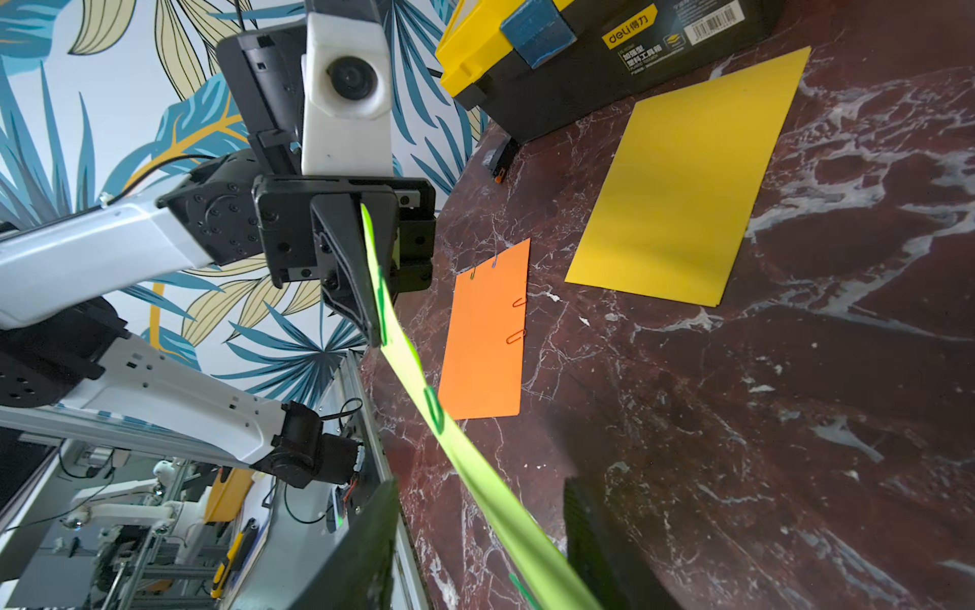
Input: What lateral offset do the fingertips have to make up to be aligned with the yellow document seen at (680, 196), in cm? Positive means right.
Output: +17.6
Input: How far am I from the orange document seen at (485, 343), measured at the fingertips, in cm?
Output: 33.5
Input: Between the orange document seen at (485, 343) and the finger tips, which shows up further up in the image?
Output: the orange document seen at (485, 343)
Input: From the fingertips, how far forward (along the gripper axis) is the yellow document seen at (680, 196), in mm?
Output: 248
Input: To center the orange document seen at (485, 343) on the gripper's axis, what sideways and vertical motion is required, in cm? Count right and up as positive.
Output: [+0.5, -14.9]
